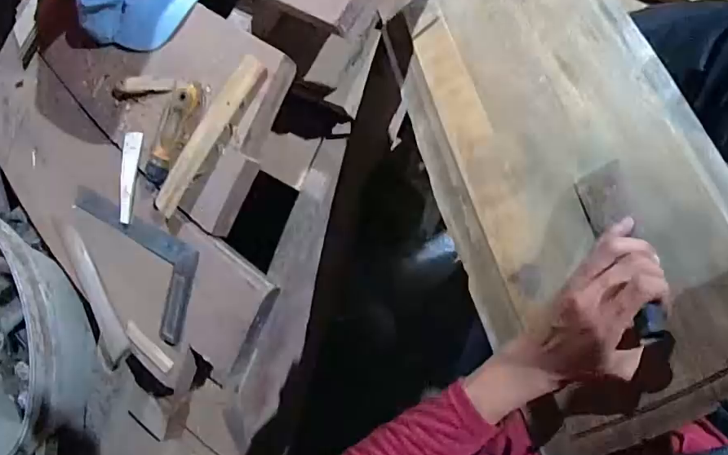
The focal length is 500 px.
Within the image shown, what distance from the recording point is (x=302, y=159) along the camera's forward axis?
2.549 ft

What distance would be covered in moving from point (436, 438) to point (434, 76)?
0.40 metres

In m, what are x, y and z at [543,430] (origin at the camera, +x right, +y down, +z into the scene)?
(0.154, 0.195, 0.422)

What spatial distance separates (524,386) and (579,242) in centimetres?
13.8

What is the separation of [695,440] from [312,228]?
1.967ft

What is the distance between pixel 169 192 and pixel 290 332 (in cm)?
37.0

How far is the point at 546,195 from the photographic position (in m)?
0.44

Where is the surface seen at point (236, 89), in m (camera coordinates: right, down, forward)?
(-0.150, -0.145, 0.537)

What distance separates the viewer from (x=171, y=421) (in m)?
0.72

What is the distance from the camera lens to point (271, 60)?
547 mm

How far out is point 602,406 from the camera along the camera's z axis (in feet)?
1.24

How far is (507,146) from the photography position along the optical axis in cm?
48.3

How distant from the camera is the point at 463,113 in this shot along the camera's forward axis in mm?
531

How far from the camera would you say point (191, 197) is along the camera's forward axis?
1.832 feet

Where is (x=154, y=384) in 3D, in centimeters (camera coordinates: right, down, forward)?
(-34.3, 24.0, 70.4)

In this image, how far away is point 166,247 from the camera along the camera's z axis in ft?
1.84
